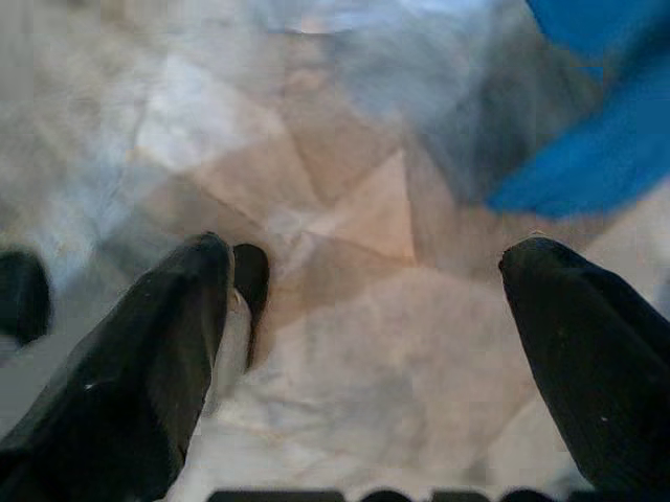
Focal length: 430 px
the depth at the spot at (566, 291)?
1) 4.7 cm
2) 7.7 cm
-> 2) 7.7 cm
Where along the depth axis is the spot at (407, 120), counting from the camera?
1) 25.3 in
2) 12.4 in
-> 1) 25.3 in
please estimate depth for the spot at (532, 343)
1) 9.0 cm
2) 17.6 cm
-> 1) 9.0 cm
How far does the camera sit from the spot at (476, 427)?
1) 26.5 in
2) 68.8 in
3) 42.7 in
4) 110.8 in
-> 1) 26.5 in
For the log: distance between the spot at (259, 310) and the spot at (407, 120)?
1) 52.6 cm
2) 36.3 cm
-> 2) 36.3 cm
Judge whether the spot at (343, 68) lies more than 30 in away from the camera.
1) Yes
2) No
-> 2) No
